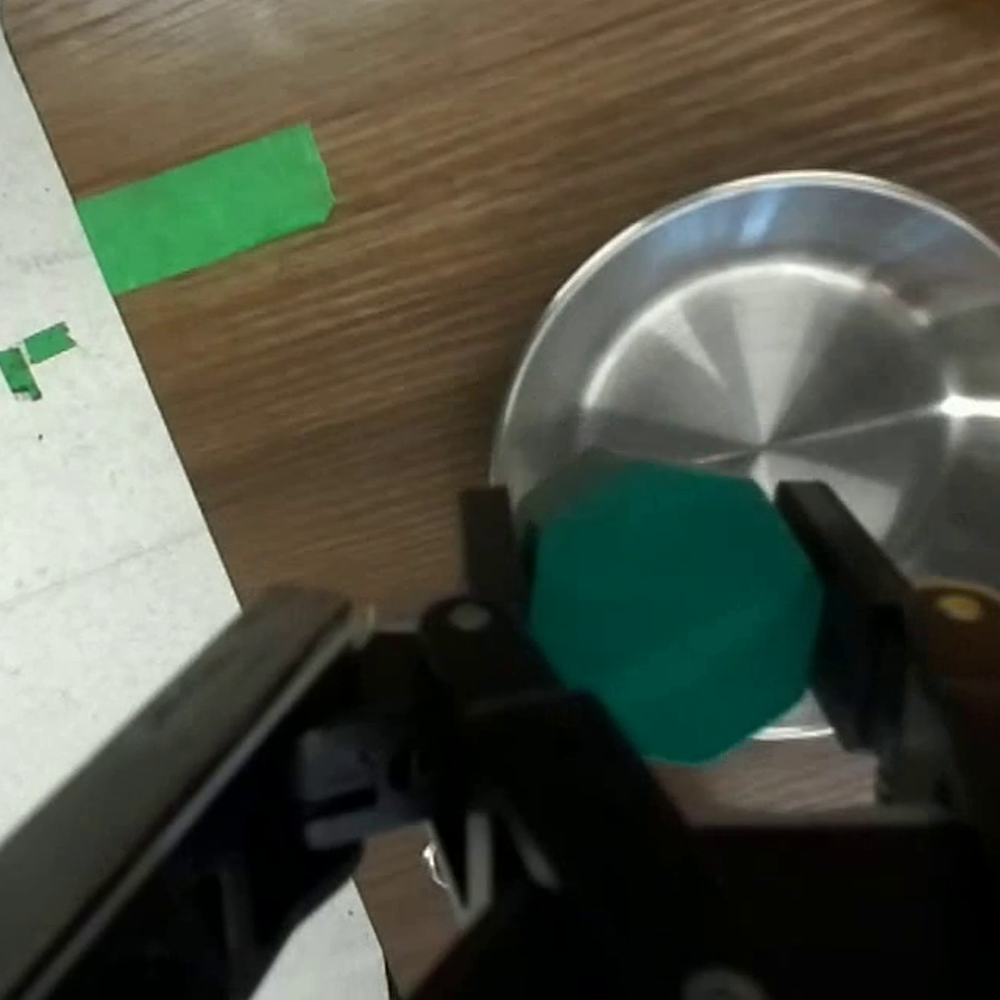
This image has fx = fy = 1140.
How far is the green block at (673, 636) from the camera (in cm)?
15.7
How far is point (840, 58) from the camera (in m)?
0.269
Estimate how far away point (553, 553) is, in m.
0.160
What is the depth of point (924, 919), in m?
0.085
